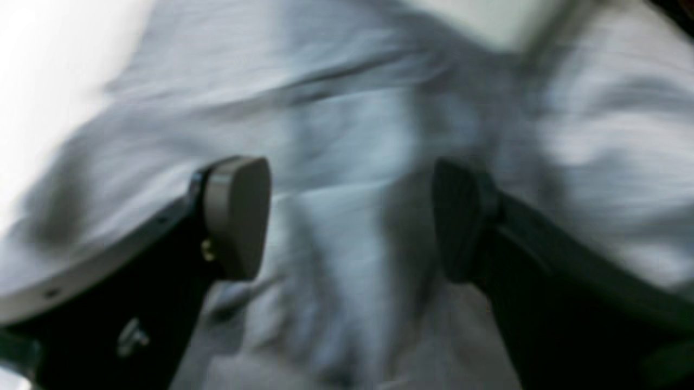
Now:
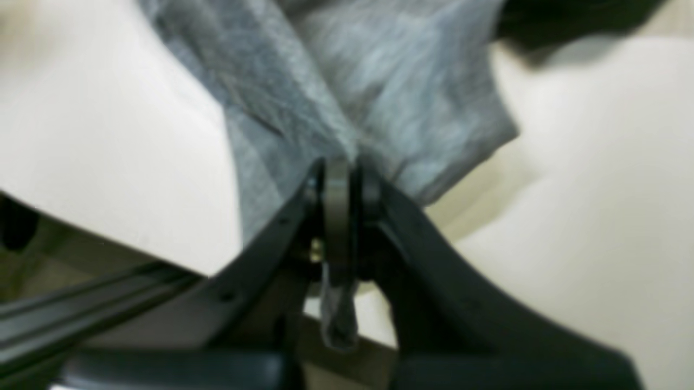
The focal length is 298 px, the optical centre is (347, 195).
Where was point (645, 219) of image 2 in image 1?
out of view
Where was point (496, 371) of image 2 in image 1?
on the gripper
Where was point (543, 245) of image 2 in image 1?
out of view
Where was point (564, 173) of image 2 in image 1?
out of view
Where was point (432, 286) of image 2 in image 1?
on the gripper
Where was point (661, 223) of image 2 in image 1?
out of view
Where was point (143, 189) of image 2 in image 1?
out of view
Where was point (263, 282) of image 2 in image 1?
on the gripper
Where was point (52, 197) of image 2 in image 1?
out of view
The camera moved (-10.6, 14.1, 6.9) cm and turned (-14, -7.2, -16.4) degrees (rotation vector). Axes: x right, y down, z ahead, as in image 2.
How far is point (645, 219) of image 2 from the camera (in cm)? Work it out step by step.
Match in image 1: out of view, so can't triangulate
Depth by eye ≈ 16.1 cm
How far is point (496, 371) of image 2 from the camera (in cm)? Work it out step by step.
Match in image 1: it moves with the camera, so can't triangulate
Depth by eye ≈ 3.8 cm
